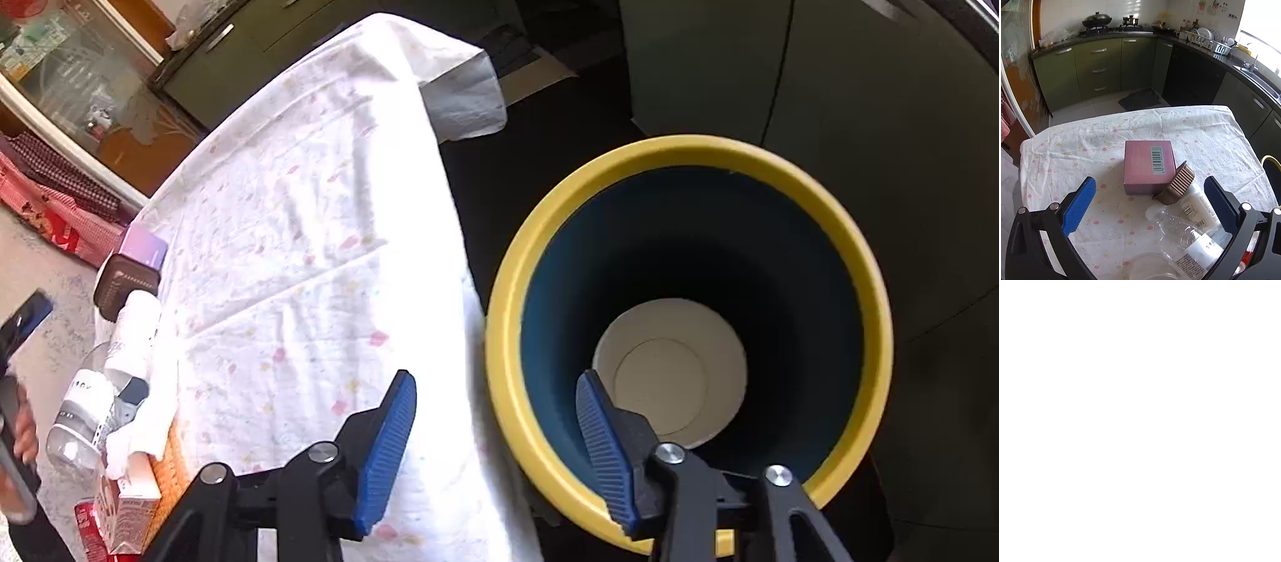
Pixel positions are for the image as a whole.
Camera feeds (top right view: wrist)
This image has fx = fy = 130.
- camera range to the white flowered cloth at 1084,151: 0.251 m
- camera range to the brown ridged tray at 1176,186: 0.166 m
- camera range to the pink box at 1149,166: 0.190 m
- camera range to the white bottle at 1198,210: 0.163 m
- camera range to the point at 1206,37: 0.923 m
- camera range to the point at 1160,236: 0.172 m
